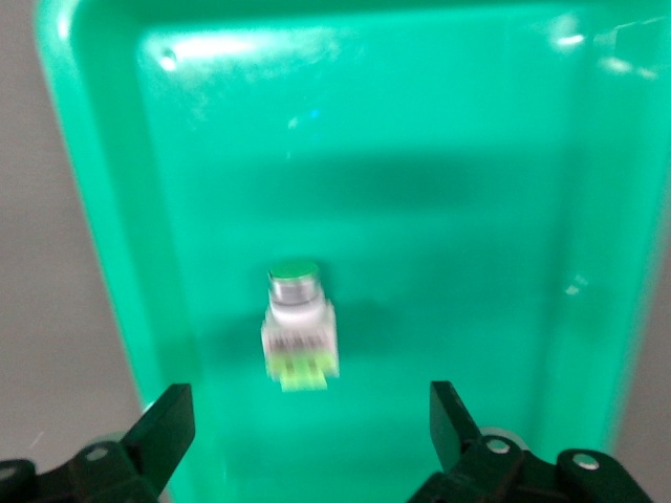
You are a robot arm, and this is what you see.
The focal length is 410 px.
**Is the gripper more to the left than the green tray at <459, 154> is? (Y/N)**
Y

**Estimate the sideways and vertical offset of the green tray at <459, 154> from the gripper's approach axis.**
7.0 cm right and 10.9 cm up

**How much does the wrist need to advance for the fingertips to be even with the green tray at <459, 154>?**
4.6 cm

